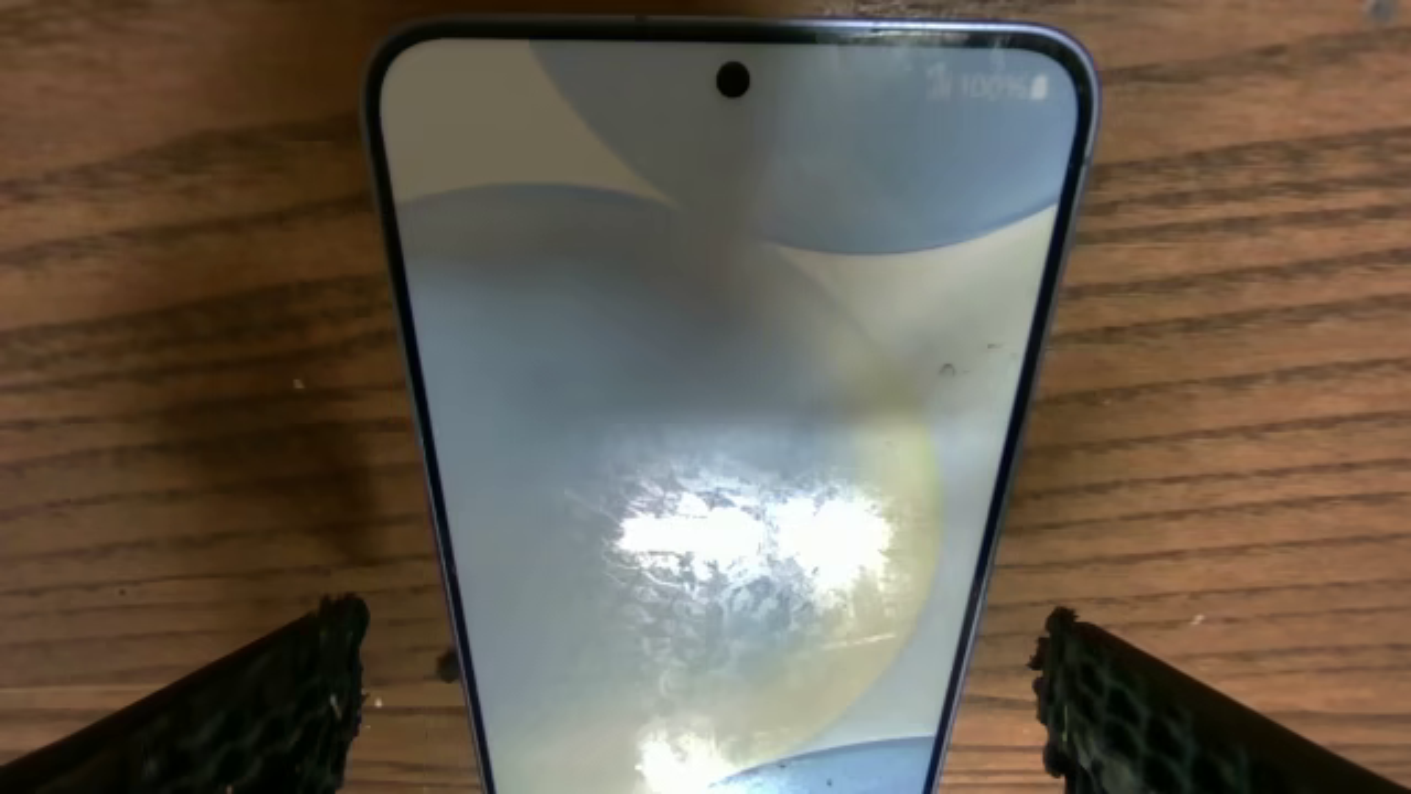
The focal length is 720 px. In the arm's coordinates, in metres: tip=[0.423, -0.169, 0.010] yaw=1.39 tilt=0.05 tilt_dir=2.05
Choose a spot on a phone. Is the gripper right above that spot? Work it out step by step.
Phone: pixel (728, 398)
Spot straight below the gripper: (699, 614)
Error right in the image ~ 0.004 m
Error up in the image ~ 0.034 m
Image right, in the arm's axes = (cos(yaw), sin(yaw)) = (cos(1.39), sin(1.39)) = (0.180, 0.984)
Image up, in the arm's axes = (-sin(yaw), cos(yaw)) = (-0.984, 0.180)
Move = error right * image right + error up * image up = 0.004 * (0.180, 0.984) + 0.034 * (-0.984, 0.180) = (-0.033, 0.010) m
Target = tip + move = (0.423, -0.169) + (-0.033, 0.010) = (0.390, -0.159) m
Length of the move = sqrt((-0.033)**2 + 0.010**2) = 0.034 m
Lined up (within 0.02 m)? 0.034 >= 0.02, so no
